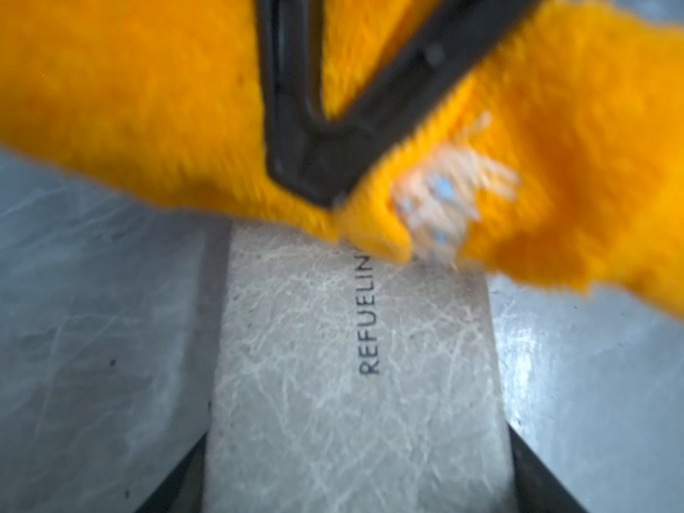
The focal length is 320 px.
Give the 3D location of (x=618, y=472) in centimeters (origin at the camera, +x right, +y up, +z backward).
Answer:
(9.0, -6.5, -10.2)

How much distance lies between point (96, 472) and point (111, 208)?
7.8 cm

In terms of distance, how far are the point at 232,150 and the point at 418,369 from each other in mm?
63

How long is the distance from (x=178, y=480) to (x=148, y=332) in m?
0.051

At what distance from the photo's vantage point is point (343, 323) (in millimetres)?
83

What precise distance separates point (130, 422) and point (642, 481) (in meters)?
0.162

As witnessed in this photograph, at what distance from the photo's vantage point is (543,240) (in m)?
0.052

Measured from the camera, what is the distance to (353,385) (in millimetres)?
80

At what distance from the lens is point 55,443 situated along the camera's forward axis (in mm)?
103

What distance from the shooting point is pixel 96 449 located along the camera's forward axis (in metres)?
0.102

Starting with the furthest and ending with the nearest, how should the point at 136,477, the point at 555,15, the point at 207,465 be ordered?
the point at 136,477 > the point at 207,465 > the point at 555,15

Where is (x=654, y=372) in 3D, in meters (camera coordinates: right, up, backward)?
(0.112, -0.039, -0.110)

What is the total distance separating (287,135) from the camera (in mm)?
61

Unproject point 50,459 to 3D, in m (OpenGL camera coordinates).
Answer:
(-0.083, -0.054, -0.102)

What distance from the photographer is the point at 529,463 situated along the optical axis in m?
0.072

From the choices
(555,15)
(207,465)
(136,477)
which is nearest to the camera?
(555,15)

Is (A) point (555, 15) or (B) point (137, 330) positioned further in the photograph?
(B) point (137, 330)

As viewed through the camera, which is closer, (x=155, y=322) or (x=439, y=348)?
(x=439, y=348)

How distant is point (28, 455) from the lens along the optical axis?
0.102 metres

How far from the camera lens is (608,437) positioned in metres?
0.104

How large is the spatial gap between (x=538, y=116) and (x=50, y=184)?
0.157 metres

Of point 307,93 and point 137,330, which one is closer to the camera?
point 307,93

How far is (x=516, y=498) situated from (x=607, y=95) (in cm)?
7.7
